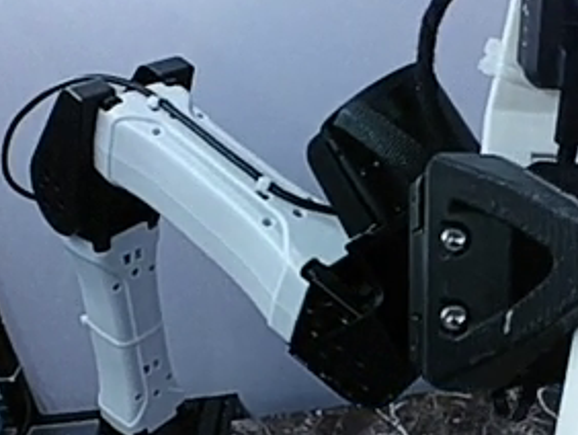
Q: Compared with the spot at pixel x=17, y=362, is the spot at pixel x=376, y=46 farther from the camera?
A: no
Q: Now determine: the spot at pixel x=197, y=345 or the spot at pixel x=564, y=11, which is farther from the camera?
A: the spot at pixel x=197, y=345
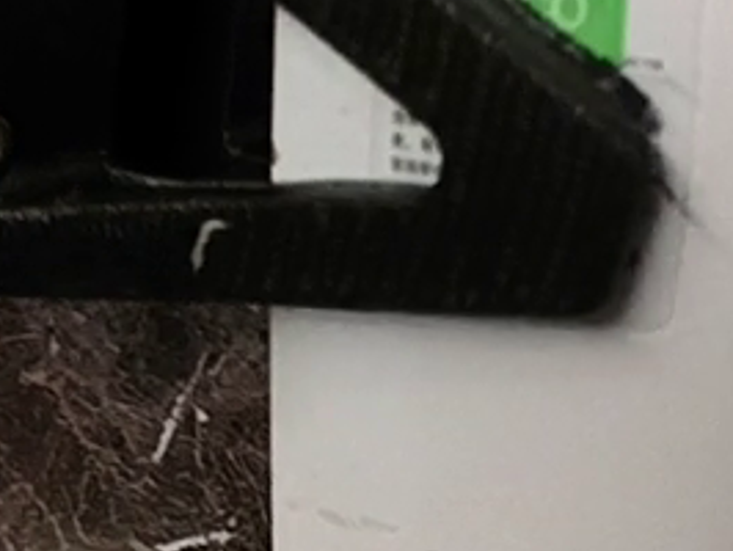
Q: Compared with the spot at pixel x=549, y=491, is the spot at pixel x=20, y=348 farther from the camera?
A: yes
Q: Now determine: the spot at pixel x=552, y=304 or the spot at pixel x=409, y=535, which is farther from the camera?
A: the spot at pixel x=409, y=535
